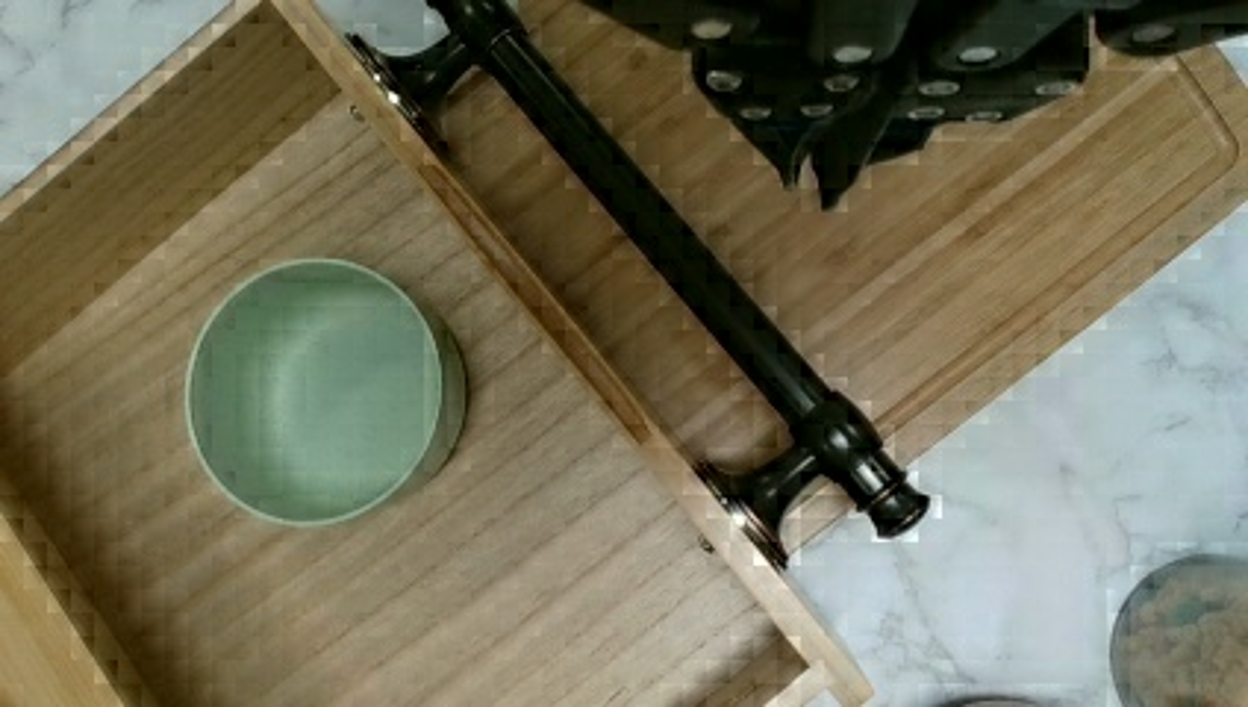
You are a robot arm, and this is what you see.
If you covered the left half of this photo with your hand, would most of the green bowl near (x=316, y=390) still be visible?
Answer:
No.
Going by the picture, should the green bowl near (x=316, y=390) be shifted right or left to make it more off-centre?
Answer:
Left.
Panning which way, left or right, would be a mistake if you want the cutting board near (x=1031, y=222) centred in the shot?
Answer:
Left.
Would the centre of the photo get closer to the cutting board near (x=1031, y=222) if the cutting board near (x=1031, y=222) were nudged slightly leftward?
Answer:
Yes.
